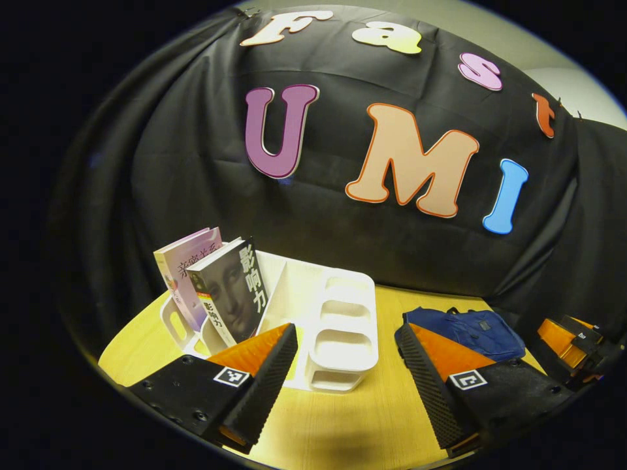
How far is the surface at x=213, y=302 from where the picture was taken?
0.257 m
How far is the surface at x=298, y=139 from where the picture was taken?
0.482 m
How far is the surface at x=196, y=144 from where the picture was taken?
0.521 m
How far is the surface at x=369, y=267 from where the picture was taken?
0.641 m
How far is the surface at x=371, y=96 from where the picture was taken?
0.403 m
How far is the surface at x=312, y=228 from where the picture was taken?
0.608 m
